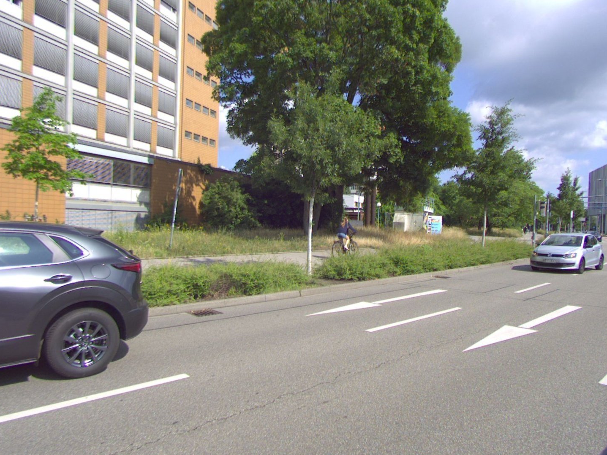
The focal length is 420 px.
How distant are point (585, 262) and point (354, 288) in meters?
10.2

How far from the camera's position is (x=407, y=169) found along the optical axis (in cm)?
2398

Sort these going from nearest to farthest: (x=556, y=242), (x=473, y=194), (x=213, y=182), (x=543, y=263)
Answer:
(x=543, y=263) < (x=556, y=242) < (x=473, y=194) < (x=213, y=182)

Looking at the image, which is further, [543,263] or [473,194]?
[473,194]

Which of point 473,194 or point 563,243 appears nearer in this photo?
point 563,243

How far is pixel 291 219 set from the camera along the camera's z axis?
37.8 metres

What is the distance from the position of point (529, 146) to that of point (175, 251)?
15550 millimetres

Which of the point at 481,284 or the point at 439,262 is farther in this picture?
the point at 439,262

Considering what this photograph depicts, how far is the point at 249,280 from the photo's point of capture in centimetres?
887

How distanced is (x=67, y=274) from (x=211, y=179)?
27863mm

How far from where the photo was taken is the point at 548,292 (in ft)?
33.8

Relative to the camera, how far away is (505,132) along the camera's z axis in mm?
18707

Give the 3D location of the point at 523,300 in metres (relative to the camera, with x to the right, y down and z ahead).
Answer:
(4.71, 1.51, 9.12)

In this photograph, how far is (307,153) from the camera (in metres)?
9.60

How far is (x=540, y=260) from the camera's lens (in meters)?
15.7

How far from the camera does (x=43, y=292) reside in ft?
12.8

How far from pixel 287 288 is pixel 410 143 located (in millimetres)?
16778

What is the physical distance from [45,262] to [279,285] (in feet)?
19.1

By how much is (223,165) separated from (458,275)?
23758 millimetres

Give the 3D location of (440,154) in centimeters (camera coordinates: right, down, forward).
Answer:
(745, -381, 2300)

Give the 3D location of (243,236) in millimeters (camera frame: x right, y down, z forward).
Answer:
(-2987, 447, 20628)

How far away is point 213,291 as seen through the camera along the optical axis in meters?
8.45

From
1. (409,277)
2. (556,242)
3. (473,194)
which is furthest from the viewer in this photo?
(473,194)
